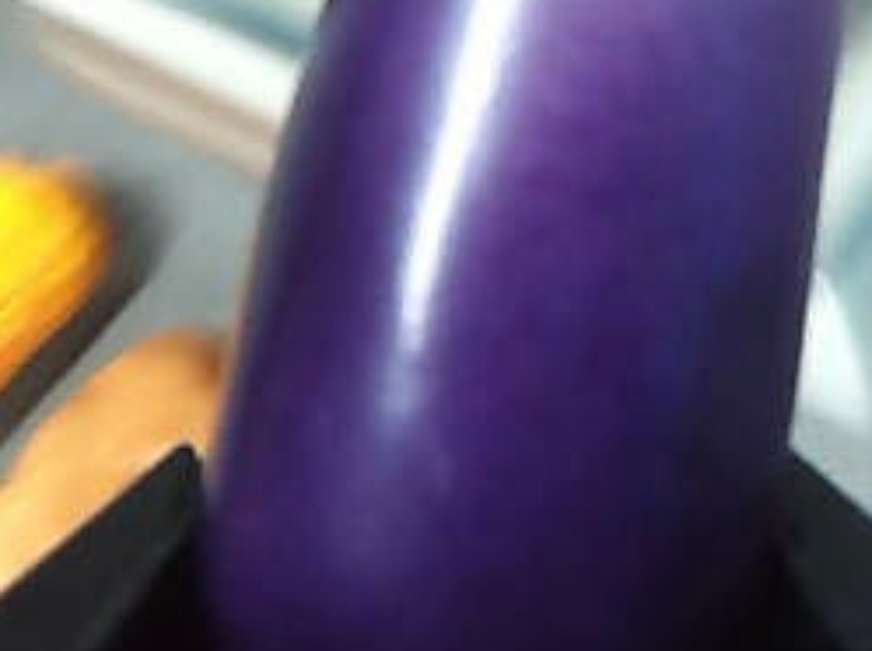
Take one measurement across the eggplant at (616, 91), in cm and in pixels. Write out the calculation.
Real size ≈ 3.2 cm
Endpoints: (317, 44), (828, 126)
Size in pixels = √((828 − 317)² + (126 − 44)²) = 518 px
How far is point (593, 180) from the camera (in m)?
0.09
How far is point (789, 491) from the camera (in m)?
0.11
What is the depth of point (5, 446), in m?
0.41
